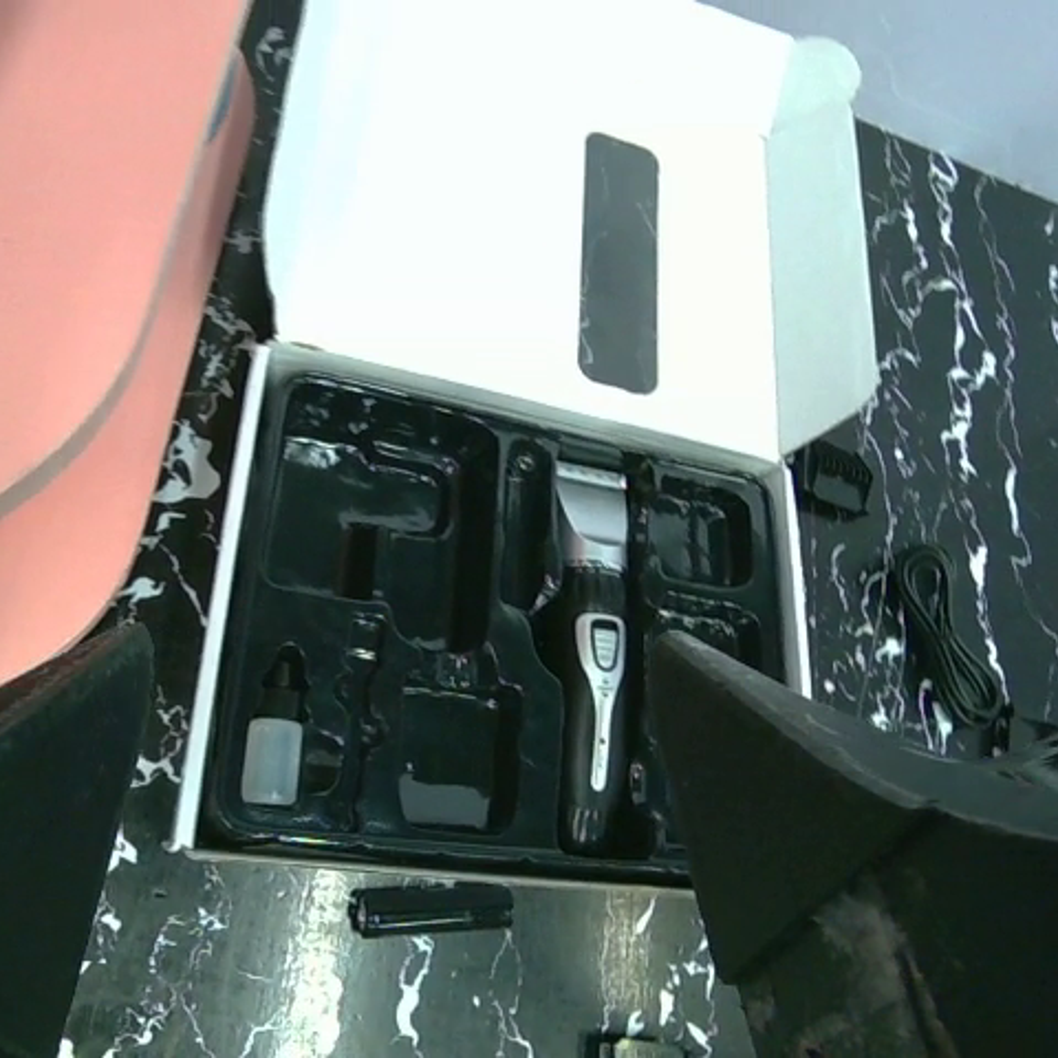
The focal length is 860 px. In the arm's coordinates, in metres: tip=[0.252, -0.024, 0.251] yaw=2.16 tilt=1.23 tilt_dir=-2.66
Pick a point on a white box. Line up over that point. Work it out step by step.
White box: pixel (422, 219)
Going straight down, the gripper lands at: (250, 756)
Offset right in the picture ≈ 0.062 m
Offset up in the picture ≈ 0.249 m
Picture right, in the arm's axes = (cos(yaw), sin(yaw)) = (cos(2.16), sin(2.16)) = (-0.556, 0.831)
Picture up, in the arm's axes = (-sin(yaw), cos(yaw)) = (-0.831, -0.556)
Move = offset right · picture right + offset up · picture up = 0.062 · (-0.556, 0.831) + 0.249 · (-0.831, -0.556) = (-0.241, -0.087) m
Target = tip + move = (0.252, -0.024) + (-0.241, -0.087) = (0.011, -0.111) m
Length of the move = √((-0.241)² + (-0.087)²) = 0.256 m
Already lined up (within 0.02 m)? 0.256 ≥ 0.02, so no
